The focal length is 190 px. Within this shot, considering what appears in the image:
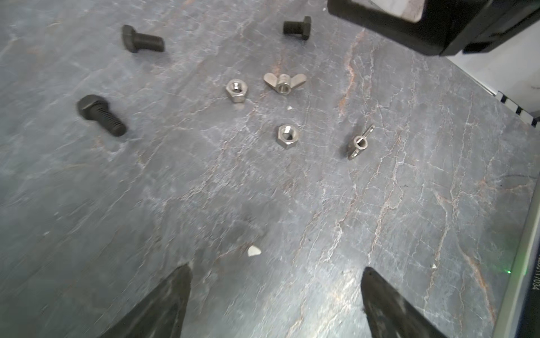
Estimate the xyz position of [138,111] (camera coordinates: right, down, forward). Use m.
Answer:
(-0.156, -0.058, 0.213)

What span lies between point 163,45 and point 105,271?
0.784 ft

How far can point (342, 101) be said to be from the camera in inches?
10.20

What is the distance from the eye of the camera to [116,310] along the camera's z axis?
0.154m

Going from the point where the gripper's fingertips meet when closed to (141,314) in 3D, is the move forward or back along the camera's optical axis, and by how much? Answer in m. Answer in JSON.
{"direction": "back", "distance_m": 0.031}

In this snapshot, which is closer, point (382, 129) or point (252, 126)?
point (252, 126)

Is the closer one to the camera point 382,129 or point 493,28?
point 493,28

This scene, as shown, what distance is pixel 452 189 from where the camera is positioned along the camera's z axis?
9.38 inches

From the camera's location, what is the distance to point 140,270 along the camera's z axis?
16.5 centimetres

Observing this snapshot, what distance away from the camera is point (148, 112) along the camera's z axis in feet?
0.702

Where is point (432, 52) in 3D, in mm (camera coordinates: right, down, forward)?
(99, -68, 119)

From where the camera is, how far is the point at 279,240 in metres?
0.189

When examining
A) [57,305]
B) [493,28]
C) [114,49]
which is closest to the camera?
[493,28]

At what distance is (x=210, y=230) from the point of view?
0.183m

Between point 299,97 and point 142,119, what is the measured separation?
189 mm

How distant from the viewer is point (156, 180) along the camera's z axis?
191 mm

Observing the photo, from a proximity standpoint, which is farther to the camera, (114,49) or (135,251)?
(114,49)

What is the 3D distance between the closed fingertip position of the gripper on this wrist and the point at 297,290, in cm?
10.4

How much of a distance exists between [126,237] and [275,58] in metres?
0.263

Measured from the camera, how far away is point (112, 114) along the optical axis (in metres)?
0.195

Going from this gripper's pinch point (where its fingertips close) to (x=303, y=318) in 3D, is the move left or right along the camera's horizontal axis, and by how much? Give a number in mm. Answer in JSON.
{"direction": "right", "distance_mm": 25}

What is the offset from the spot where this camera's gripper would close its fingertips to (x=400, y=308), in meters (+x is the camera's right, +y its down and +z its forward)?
(0.045, -0.004, -0.027)

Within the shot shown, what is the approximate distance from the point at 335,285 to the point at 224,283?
10.6 cm

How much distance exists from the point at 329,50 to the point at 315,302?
1.011 feet

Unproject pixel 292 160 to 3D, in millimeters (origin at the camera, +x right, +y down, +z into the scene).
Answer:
(19, -7, 220)

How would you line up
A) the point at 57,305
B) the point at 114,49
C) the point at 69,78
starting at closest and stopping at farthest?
the point at 57,305 → the point at 69,78 → the point at 114,49

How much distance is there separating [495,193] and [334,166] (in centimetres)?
22.0
